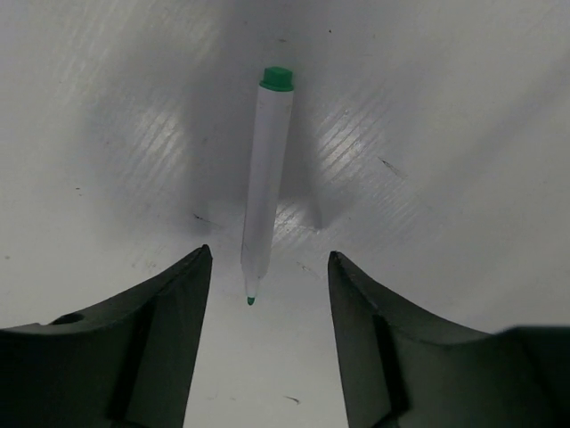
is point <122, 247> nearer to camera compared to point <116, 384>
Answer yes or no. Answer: no
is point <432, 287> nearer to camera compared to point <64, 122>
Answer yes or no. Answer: no
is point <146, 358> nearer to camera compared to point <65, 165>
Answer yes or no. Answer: yes
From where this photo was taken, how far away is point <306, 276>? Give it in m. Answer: about 0.179 meters
